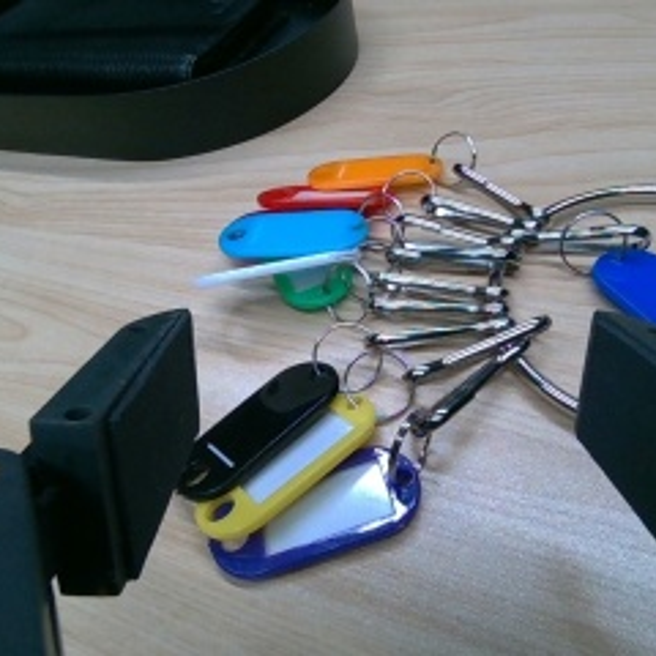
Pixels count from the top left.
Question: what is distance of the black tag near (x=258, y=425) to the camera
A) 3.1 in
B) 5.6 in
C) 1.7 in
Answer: B

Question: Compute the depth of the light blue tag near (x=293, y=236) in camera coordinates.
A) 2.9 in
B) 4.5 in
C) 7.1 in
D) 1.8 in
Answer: C

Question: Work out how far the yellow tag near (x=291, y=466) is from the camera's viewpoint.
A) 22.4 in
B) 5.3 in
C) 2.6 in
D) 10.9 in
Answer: B

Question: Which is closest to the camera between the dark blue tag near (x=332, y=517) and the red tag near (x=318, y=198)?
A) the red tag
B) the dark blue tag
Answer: B

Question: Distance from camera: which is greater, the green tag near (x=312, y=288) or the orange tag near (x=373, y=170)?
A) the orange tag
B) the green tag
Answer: A

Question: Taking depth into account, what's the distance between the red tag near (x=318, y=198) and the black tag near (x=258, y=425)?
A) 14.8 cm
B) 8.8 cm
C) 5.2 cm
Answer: B

